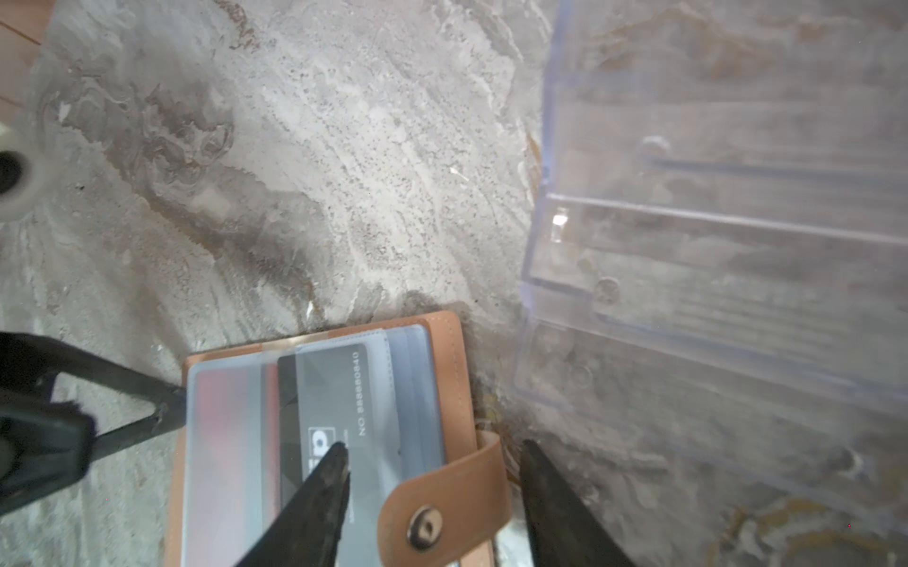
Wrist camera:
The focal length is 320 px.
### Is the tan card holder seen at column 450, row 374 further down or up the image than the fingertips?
In the image, the tan card holder seen at column 450, row 374 appears further up.

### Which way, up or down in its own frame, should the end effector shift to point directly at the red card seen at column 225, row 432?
The gripper should go down.

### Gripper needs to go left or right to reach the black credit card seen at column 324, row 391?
I'm going with left.

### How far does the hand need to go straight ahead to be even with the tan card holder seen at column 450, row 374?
2.9 cm.

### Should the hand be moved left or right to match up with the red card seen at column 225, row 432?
Looks like left.

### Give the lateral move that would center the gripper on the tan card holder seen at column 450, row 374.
Around 0.5 cm right.

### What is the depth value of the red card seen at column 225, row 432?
About 14.9 cm from the camera.

